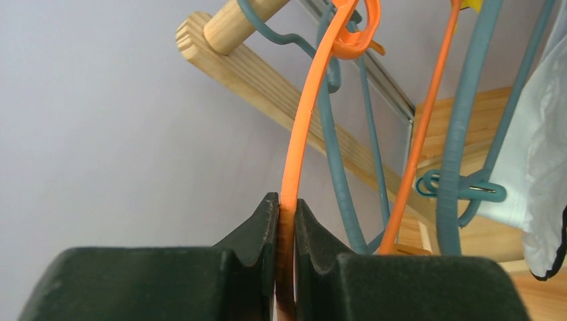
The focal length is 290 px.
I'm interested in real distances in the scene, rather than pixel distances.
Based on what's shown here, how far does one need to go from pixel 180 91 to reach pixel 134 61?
0.187 feet

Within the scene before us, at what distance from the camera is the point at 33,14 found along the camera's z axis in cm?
26.2

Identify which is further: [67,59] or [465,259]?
[67,59]

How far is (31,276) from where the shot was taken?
24.7 cm

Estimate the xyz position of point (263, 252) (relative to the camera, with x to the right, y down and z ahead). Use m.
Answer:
(-0.006, 0.023, 0.073)

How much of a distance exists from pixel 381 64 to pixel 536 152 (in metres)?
0.483

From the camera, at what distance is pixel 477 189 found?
20.5 centimetres

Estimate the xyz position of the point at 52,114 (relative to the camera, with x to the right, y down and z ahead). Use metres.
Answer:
(-0.219, -0.046, 0.265)

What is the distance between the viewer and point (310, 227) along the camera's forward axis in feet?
0.318

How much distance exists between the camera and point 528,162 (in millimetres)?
211

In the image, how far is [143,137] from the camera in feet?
1.035

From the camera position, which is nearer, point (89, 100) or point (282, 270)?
point (282, 270)

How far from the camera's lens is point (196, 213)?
354 mm

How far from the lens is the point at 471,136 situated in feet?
2.020

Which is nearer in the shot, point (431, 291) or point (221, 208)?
point (431, 291)

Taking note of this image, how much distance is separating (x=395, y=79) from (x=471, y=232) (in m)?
0.370

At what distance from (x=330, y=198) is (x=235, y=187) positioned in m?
0.210
